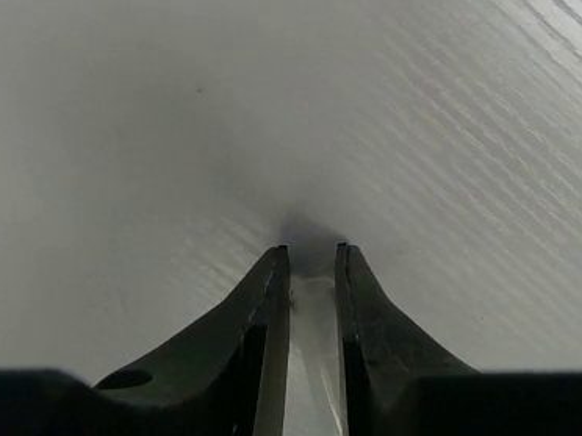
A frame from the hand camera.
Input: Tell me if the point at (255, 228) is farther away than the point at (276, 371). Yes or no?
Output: Yes
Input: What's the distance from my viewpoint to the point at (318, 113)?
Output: 14.5 cm
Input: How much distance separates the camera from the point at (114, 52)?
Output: 14.7 cm
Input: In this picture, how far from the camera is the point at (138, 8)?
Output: 14.3 cm
